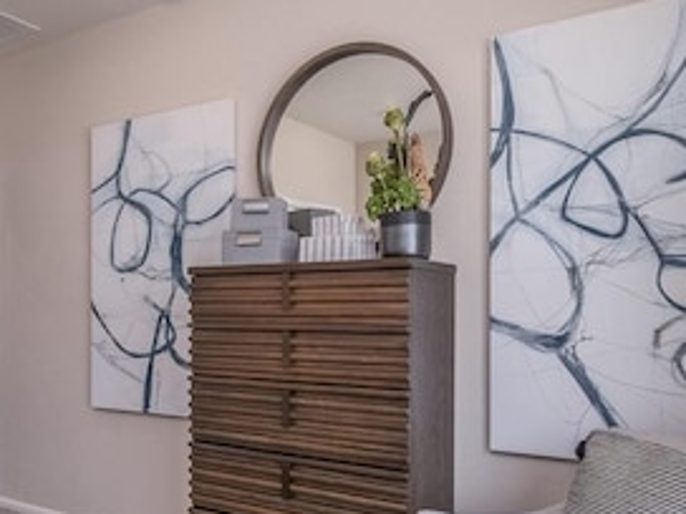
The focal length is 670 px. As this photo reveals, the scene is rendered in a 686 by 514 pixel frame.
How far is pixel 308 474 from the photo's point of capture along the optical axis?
90.4 inches

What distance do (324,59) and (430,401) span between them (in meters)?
1.46

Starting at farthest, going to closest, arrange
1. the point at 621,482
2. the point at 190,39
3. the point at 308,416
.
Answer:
the point at 190,39 → the point at 308,416 → the point at 621,482

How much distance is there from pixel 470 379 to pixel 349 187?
0.91 m

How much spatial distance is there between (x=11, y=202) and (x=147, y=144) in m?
1.13

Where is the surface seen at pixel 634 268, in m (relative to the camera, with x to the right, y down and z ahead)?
(0.89, 0.05, 2.30)

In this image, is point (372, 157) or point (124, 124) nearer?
point (372, 157)

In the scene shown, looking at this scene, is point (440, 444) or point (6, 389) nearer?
point (440, 444)

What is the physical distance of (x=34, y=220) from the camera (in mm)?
3662

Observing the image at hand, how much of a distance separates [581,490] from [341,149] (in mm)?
1584

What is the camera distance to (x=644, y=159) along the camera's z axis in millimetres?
2318

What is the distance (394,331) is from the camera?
2193mm

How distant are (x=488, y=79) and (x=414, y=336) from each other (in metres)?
1.02

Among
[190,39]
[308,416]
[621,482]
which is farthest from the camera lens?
[190,39]

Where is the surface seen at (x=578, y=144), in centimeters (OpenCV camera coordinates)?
(75, -36, 241)

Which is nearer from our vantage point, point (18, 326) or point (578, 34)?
point (578, 34)

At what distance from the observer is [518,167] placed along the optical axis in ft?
8.16

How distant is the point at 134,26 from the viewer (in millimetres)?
3394

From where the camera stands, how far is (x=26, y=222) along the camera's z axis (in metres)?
3.69

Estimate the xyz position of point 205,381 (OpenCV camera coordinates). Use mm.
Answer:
(-560, 498, 2566)

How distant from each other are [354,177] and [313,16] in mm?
725

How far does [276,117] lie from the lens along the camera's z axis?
2.95 m

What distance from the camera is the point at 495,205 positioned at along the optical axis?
251 cm
